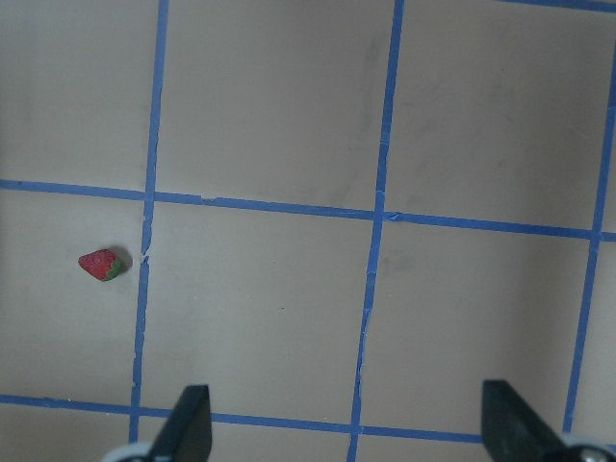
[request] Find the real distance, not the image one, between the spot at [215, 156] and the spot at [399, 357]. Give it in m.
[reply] 0.293
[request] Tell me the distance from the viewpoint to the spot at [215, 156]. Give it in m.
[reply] 0.468
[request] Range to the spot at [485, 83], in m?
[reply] 0.463
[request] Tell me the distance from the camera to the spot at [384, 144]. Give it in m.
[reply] 0.468
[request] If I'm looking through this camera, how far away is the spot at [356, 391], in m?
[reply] 0.490
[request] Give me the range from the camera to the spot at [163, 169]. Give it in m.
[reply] 0.468
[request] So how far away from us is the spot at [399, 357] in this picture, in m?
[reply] 0.488
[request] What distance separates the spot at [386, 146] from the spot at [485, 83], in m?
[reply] 0.121
